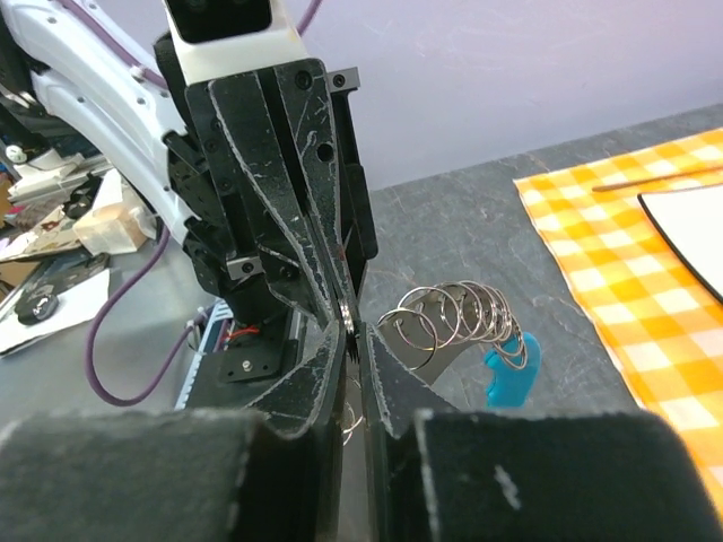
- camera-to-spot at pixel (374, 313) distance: 482 millimeters
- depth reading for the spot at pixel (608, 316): 384 millimeters
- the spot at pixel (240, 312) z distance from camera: 487 millimeters
